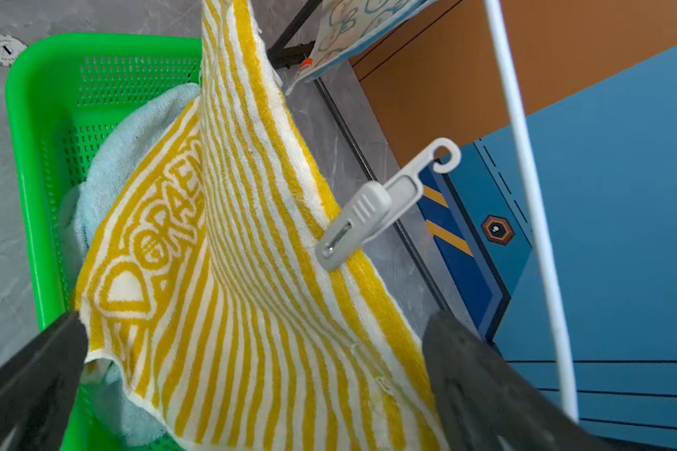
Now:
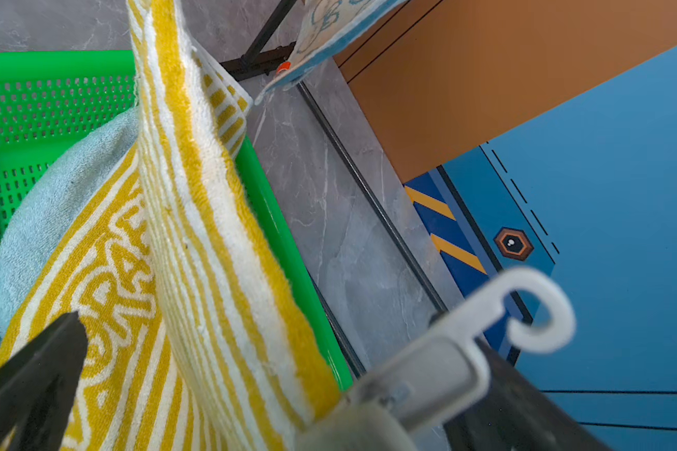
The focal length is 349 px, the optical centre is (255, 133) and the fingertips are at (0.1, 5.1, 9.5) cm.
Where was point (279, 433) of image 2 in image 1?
[305, 247]
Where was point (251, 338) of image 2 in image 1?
[293, 192]
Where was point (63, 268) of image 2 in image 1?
[133, 196]
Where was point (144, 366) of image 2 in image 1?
[190, 274]
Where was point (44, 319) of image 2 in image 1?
[121, 229]
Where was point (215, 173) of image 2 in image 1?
[276, 102]
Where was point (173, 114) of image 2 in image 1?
[248, 69]
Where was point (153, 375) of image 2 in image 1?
[196, 280]
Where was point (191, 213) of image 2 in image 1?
[258, 128]
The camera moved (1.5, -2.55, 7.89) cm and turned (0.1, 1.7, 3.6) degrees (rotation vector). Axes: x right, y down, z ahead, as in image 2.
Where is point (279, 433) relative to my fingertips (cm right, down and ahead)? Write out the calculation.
Match in image 1: (305, 247)
Lens distortion: small
Without the rotation = (305, 247) rotated by (-0.1, -1.7, -3.6) degrees = (302, 244)
Parallax in y = 244 − 433 = -189 px
Pixels from centre = 244 − 133 = 111 px
Depth = (focal length × move down − pixels from centre × move ahead) / parallax = (349 × (-2.55) − 111 × 7.89) / (-189) = (-889.95 − 875.79) / (-189) = -1765.74 / (-189) = 9.3 cm
Right of the camera ≈ 0.6 cm
Down from the camera ≈ 7.4 cm
From the fingertips = (right, down, depth) − fingertips = (0.6, 7.4, 9.3) − (0.1, 5.1, 9.5) = (0.5, 2.3, -0.2) cm
Would the fingertips close on that exact spot? no
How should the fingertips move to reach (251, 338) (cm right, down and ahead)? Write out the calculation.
Match in image 1: (293, 192)
Lens distortion: small
Without the rotation = (293, 192) rotated by (-0.1, -1.7, -3.6) degrees = (286, 190)
Parallax in y = 190 − 338 = -148 px
Pixels from centre = 190 − 133 = 57 px
Depth = (focal length × move down − pixels from centre × move ahead) / parallax = (349 × (-2.55) − 57 × 7.89) / (-148) = (-889.95 − 449.73) / (-148) = -1339.68 / (-148) = 9.1 cm
Right of the camera ≈ -0.1 cm
Down from the camera ≈ 5.0 cm
From the fingertips = (right, down, depth) − fingertips = (-0.1, 5.0, 9.1) − (0.1, 5.1, 9.5) = (-0.2, -0.1, -0.4) cm
Would the fingertips close on that exact spot? yes
